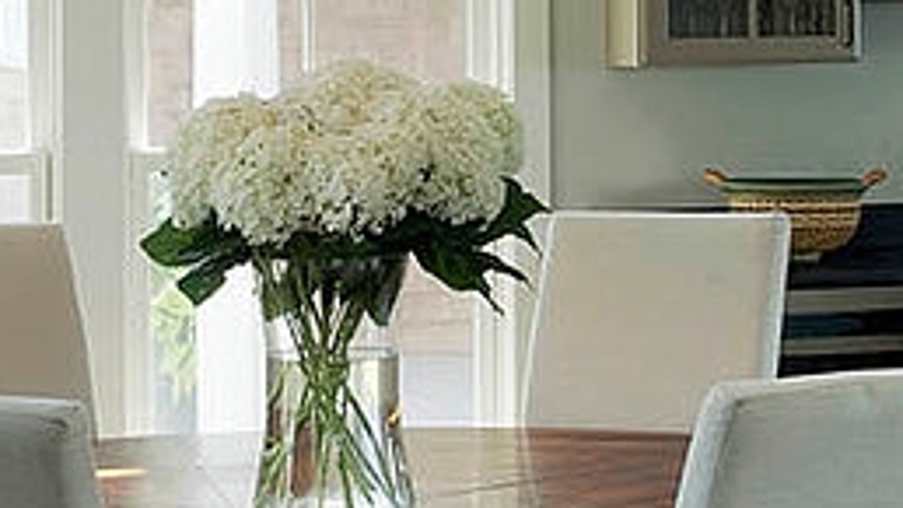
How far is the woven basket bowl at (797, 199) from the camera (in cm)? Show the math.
Opposite edges: (704, 171), (886, 171)
Physical size ≈ 38.2 cm
Size in pixels = 886 − 704 = 182 px
Focal length ≈ 2930 px
Depth = focal length × physical size ÷ size in pixels = 2930 × 38.2 ÷ 182 = 615.0 cm
